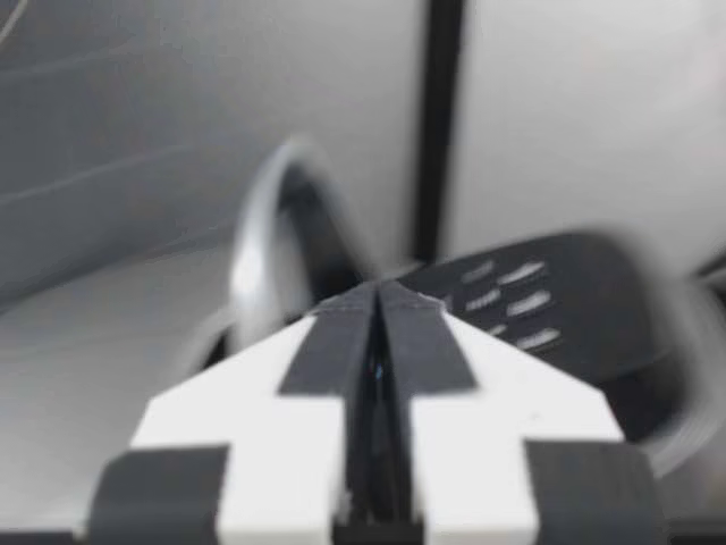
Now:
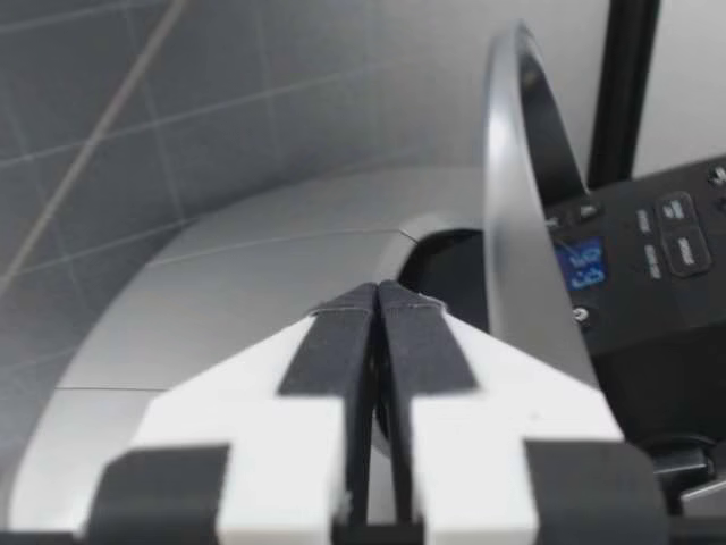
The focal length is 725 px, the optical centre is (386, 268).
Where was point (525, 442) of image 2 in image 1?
on the gripper
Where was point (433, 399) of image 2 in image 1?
on the gripper
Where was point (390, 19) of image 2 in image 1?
[190, 110]
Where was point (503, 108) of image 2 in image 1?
[253, 253]
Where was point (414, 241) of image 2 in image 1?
[211, 338]
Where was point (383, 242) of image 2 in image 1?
[182, 341]
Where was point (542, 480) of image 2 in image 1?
on the gripper
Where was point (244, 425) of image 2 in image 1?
on the gripper
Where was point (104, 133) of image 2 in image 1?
out of view
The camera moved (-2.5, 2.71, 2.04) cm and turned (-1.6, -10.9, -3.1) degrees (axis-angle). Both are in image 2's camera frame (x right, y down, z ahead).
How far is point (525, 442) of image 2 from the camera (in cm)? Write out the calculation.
Match in image 1: it moves with the camera, so can't triangulate
Depth by eye ~ 6.1 cm
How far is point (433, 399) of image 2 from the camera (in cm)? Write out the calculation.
Match in image 1: it moves with the camera, so can't triangulate
Depth by eye ~ 6.9 cm
